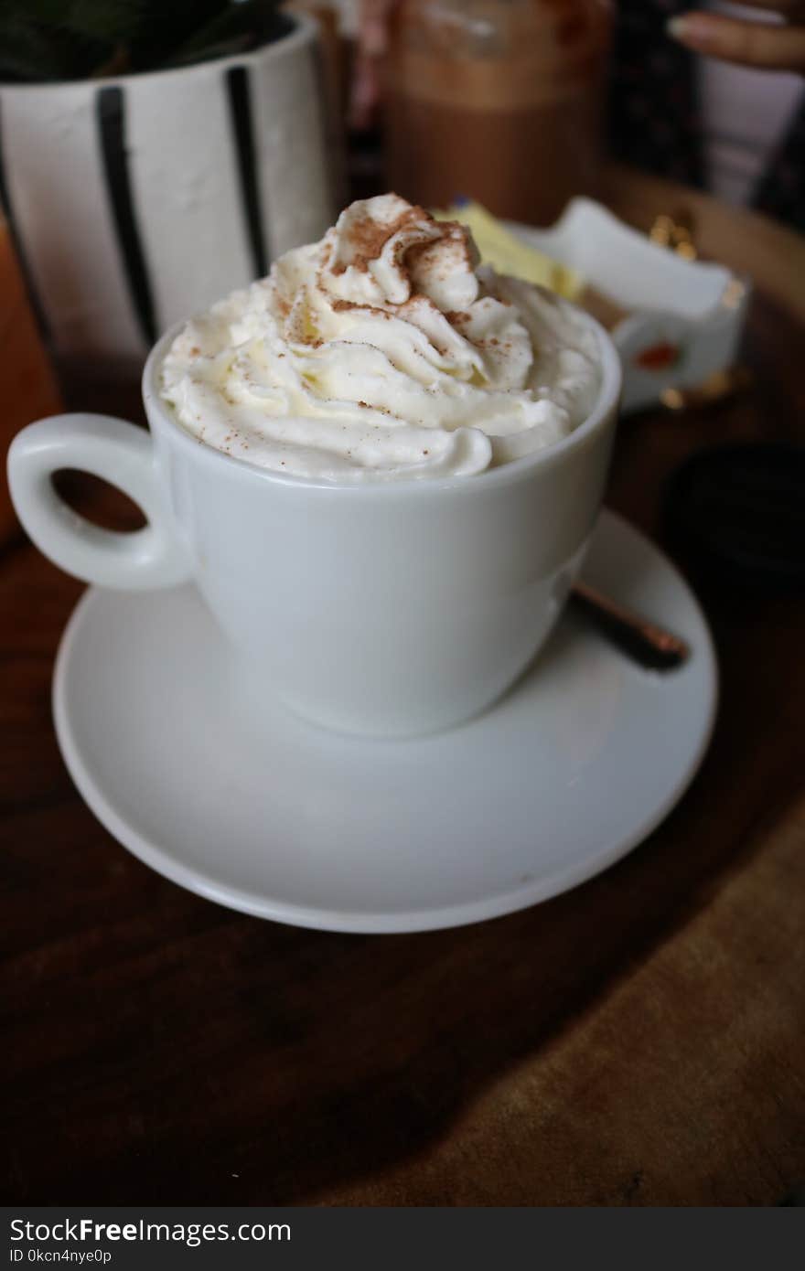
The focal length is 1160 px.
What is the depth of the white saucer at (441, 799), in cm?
26.9
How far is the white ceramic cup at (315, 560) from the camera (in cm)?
25.6
